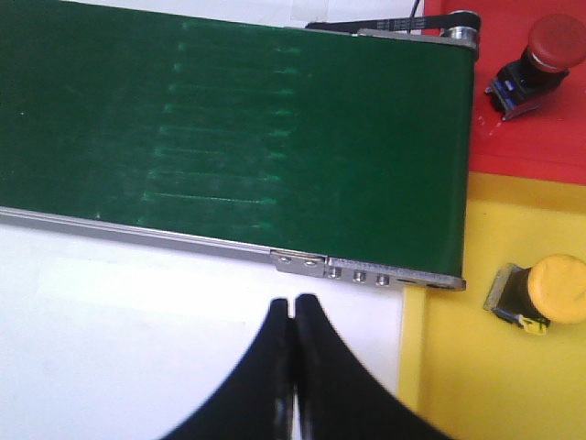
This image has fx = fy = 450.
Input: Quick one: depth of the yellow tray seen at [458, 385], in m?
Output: 0.304
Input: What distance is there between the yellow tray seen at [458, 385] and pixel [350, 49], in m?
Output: 0.234
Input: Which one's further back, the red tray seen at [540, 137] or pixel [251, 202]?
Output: red tray seen at [540, 137]
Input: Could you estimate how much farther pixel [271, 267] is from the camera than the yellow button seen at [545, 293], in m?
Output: 0.083
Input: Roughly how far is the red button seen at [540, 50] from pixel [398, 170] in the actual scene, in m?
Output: 0.119
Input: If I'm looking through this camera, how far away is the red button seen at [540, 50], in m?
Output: 0.285
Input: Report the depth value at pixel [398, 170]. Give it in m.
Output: 0.274
